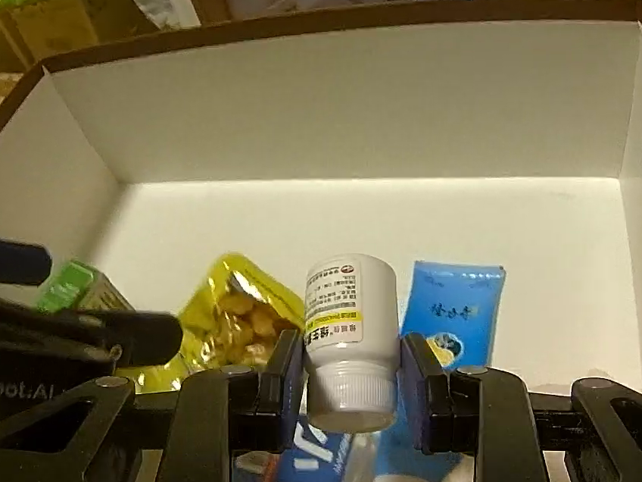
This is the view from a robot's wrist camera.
Distance of the blue tube seen at (x=456, y=311) relative to the green carton seen at (x=76, y=284)? Answer: 18.6 cm
From this photo, how wide is the white pill bottle? Answer: 2.2 cm
Which is further off, the green carton or the white pill bottle? Answer: The green carton
What's the depth of the blue tube in this frame? Answer: 26.5 cm
depth from camera for the pouch Answer: 27.3 cm
Quick question, how long is the white pill bottle? Answer: 4.6 cm
